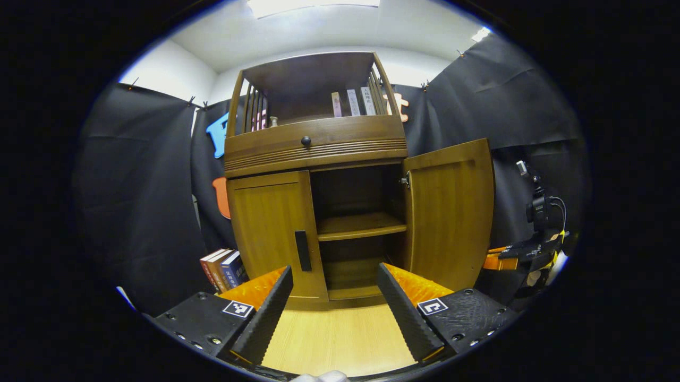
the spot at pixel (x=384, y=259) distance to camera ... 0.768 metres
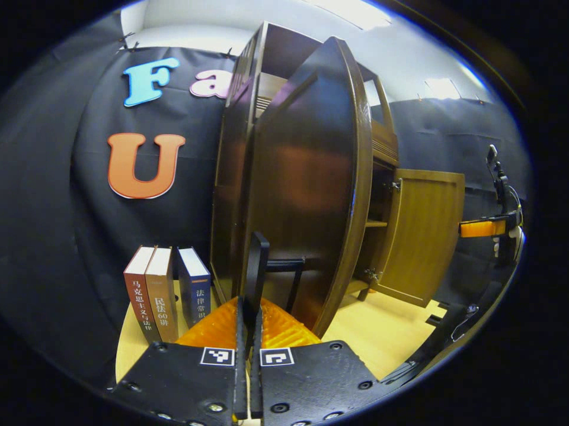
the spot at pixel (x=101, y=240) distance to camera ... 0.476 metres
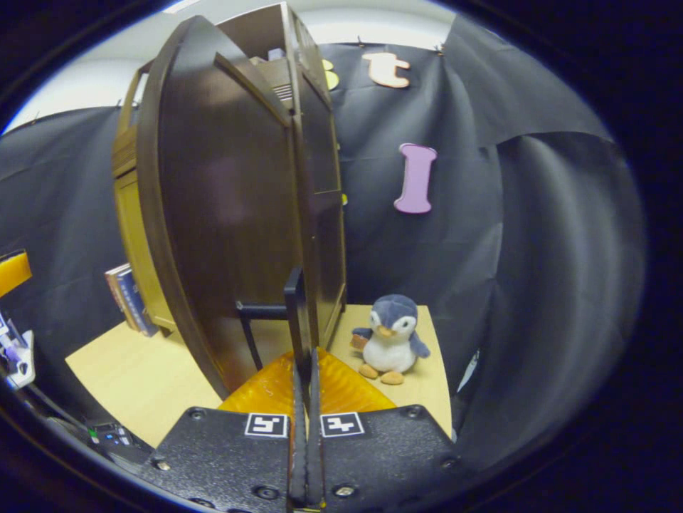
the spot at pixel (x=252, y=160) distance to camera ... 0.176 metres
